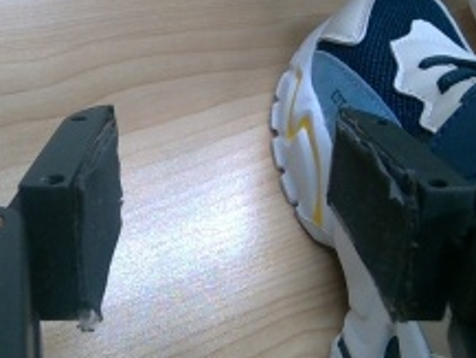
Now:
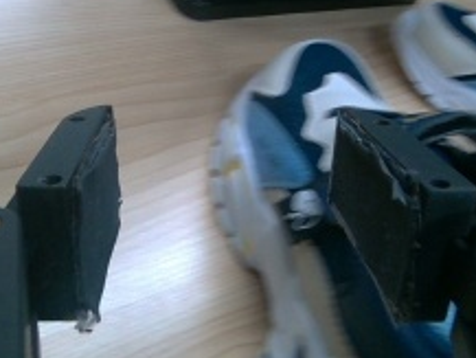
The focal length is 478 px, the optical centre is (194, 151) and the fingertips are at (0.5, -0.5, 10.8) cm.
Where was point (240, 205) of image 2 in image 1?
[308, 169]
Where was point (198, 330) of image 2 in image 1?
[261, 311]
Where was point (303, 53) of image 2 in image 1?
out of view
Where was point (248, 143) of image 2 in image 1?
[317, 99]
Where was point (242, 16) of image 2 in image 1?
out of view
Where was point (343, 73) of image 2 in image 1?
[428, 21]
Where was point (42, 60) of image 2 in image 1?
[80, 0]
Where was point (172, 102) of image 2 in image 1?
[225, 51]
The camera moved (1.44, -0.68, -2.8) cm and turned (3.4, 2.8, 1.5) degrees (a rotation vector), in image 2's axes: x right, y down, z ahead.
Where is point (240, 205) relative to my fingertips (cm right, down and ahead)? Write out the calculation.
Same point in image 1: (308, 169)
Lens distortion: small
Without the rotation = (308, 169) rotated by (-3.4, -2.8, -1.5) degrees = (285, 194)
Shift in x = 285 − 240 = 45 px
Pixels from centre = 285 − 194 = 91 px
Depth = (focal length × move right − pixels from centre × move ahead) / shift = (478 × 1.44 − 91 × (-2.8)) / 45 = (688.32 − (-254.8)) / 45 = 943.12 / 45 = 21.0 cm
Right of the camera = (x − centre x) × depth / focal length = (240 − 194) × 21.0 / 478 = 2.0 cm
Down from the camera = (y − centre y) × depth / focal length = (205 − 151) × 21.0 / 478 = 2.4 cm
Offset = (right, down, depth) − fingertips = (2.0, 2.4, 21.0) − (0.5, -0.5, 10.8) = (1.5, 2.9, 10.2) cm
Would closing now pinch that exact spot? no
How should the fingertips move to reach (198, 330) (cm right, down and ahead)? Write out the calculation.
Same point in image 1: (261, 311)
Lens distortion: small
Without the rotation = (261, 311) rotated by (-3.4, -2.8, -1.5) degrees = (243, 341)
Shift in x = 243 − 198 = 45 px
Pixels from centre = 243 − 194 = 49 px
Depth = (focal length × move right − pixels from centre × move ahead) / shift = (478 × 1.44 − 49 × (-2.8)) / 45 = (688.32 − (-137.2)) / 45 = 825.52 / 45 = 18.3 cm
Right of the camera = (x − centre x) × depth / focal length = (198 − 194) × 18.3 / 478 = 0.2 cm
Down from the camera = (y − centre y) × depth / focal length = (330 − 151) × 18.3 / 478 = 6.9 cm
Offset = (right, down, depth) − fingertips = (0.2, 6.9, 18.3) − (0.5, -0.5, 10.8) = (-0.3, 7.4, 7.5) cm
Would closing now pinch that exact spot? no
